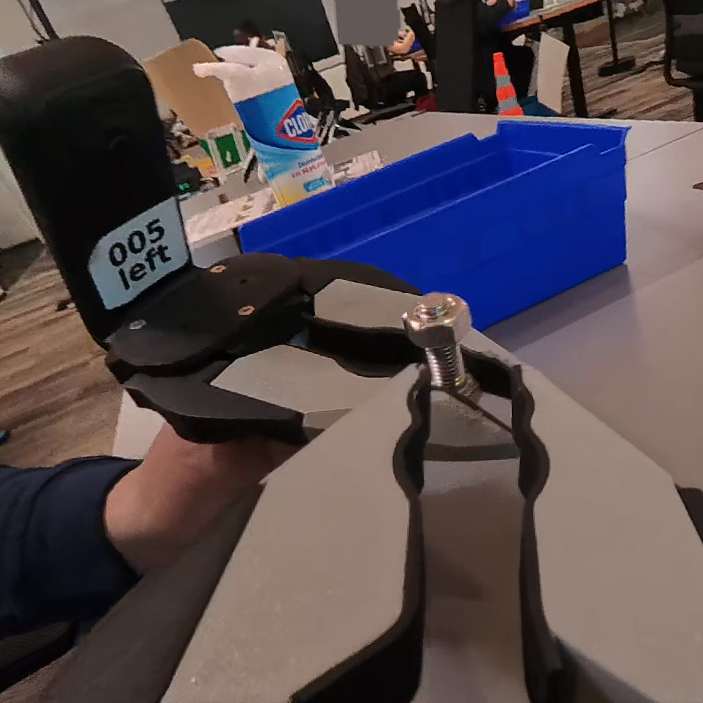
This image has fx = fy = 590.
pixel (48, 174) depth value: 0.20 m
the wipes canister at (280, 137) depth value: 0.82 m
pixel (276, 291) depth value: 0.23 m
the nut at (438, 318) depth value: 0.16 m
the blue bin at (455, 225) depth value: 0.41 m
